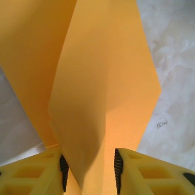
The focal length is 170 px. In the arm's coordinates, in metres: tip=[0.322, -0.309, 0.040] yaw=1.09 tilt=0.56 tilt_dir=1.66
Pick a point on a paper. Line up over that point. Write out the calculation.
Paper: pixel (101, 77)
Spot straight below the gripper: (91, 155)
Error right in the image ≈ 0.010 m
Error up in the image ≈ 0.044 m
Image right, in the arm's axes = (cos(yaw), sin(yaw)) = (cos(1.09), sin(1.09)) = (0.462, 0.887)
Image up, in the arm's axes = (-sin(yaw), cos(yaw)) = (-0.887, 0.462)
Move = error right · image right + error up · image up = 0.010 · (0.462, 0.887) + 0.044 · (-0.887, 0.462) = (-0.034, 0.029) m
New position = tip + move = (0.322, -0.309) + (-0.034, 0.029) = (0.288, -0.280) m
Length of the move = √((-0.034)² + 0.029²) = 0.045 m
Lined up to begin with (within 0.02 m)? 0.045 ≥ 0.02, so no
